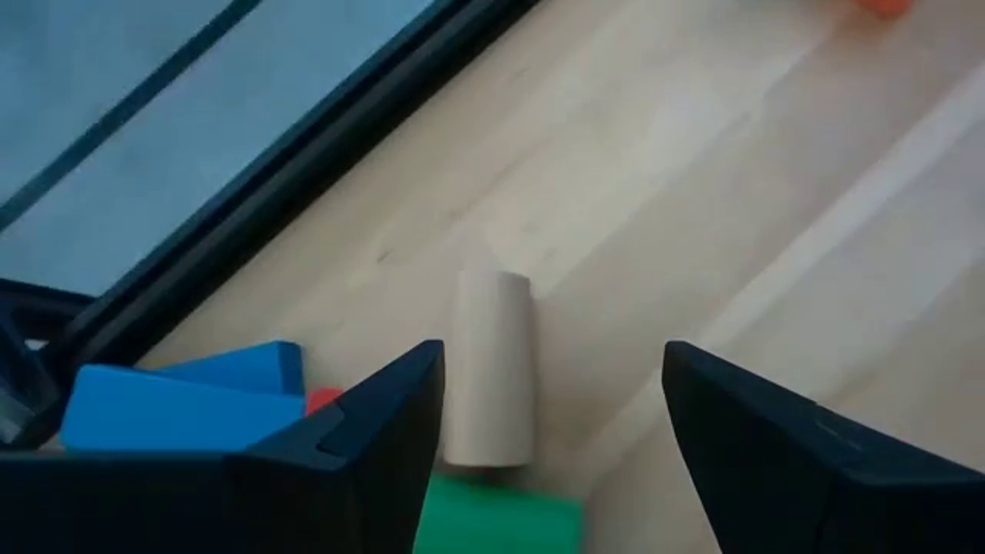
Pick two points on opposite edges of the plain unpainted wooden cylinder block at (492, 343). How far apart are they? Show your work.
True size: about 6.1 cm
Opposite edges: (487, 467), (495, 272)
Size in pixels = sqrt((495 - 487)^2 + (467 - 272)^2) = 195 px
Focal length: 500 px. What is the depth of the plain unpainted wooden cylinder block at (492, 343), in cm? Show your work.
Depth = focal length * true size / size in pixels = 500 * 6.1 / 195 = 15.6 cm
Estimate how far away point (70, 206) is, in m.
1.304
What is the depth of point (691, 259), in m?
0.180
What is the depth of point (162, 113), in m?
1.331
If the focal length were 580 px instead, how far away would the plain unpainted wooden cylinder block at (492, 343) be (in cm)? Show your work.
Depth = focal length * true size / size in pixels = 580 * 6.1 / 195 = 18.1 cm
